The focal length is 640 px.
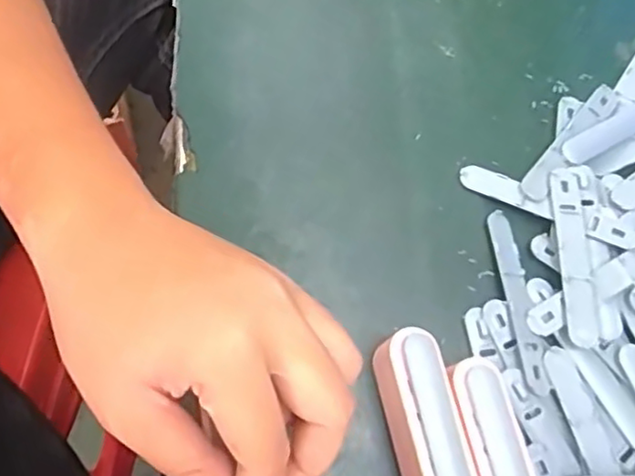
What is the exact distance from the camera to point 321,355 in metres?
0.252

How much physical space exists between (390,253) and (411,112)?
0.285ft

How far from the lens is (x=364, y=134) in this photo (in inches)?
14.64

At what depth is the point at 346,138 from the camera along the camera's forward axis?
1.212ft

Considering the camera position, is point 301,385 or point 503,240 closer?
point 301,385

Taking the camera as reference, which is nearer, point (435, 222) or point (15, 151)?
point (15, 151)

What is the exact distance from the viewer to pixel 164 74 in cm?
50.5

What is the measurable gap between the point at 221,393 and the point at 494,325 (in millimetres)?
173

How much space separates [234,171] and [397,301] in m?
0.111

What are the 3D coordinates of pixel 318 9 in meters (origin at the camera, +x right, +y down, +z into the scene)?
(0.001, -0.142, 0.390)

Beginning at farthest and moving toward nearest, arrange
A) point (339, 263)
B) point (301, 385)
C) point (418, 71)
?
point (418, 71) → point (339, 263) → point (301, 385)

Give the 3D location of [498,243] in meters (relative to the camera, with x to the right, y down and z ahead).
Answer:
(0.097, 0.002, 0.358)

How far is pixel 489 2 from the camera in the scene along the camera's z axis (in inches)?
16.08

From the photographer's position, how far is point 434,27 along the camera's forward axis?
40.0 centimetres

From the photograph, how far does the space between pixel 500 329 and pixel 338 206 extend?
10.4 centimetres

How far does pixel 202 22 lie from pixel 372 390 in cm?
23.0

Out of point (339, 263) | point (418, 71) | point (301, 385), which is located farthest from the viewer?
point (418, 71)

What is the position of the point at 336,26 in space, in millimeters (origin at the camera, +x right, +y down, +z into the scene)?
(11, -129, 388)

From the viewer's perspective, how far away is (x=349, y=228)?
0.355m

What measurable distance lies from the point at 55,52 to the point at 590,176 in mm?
292

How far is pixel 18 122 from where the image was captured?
9.78 inches

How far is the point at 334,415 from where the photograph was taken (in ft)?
0.816
